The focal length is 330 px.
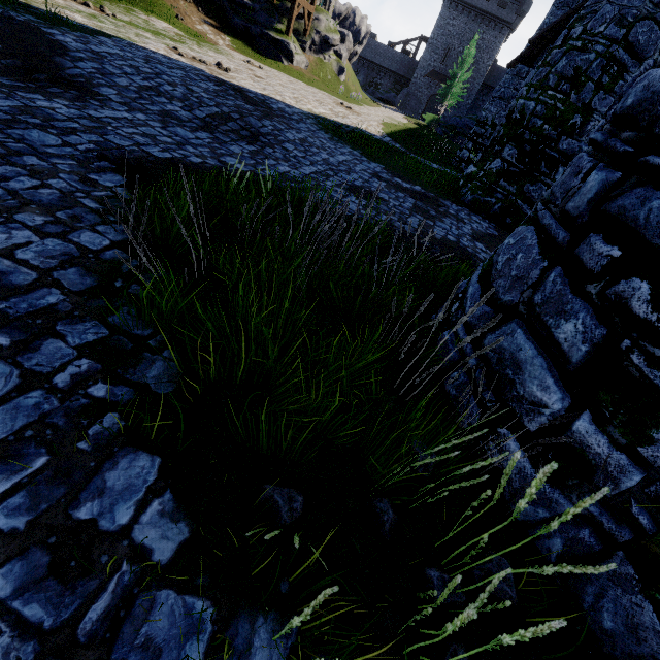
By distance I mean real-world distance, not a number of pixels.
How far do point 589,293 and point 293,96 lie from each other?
1533 cm

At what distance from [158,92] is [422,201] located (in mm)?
7115

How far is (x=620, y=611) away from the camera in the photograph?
6.25ft

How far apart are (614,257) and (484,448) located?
5.66ft

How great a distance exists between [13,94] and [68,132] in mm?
1236

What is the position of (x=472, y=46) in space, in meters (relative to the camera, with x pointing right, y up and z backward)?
(18.26, 36.19, -42.19)

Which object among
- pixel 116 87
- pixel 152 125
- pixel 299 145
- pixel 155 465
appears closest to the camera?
pixel 155 465

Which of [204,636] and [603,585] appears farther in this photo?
[603,585]

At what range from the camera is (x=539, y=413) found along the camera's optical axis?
243 centimetres

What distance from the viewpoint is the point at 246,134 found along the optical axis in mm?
7969

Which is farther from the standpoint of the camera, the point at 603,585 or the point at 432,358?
the point at 432,358

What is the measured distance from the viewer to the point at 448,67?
49.7 metres

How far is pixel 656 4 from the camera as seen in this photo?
8398 millimetres

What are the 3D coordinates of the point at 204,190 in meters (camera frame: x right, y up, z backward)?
(-1.64, 1.83, -4.32)

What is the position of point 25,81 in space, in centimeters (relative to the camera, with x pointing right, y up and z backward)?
(-510, 415, -553)

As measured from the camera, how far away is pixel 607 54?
8969mm

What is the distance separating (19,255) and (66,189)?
132 centimetres

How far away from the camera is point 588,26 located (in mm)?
9227

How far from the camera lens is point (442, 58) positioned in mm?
49250

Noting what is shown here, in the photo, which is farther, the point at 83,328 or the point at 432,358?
the point at 432,358

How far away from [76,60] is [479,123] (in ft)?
61.3

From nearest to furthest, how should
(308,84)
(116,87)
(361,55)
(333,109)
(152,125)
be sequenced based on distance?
1. (152,125)
2. (116,87)
3. (333,109)
4. (308,84)
5. (361,55)

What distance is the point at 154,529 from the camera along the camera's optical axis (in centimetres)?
171
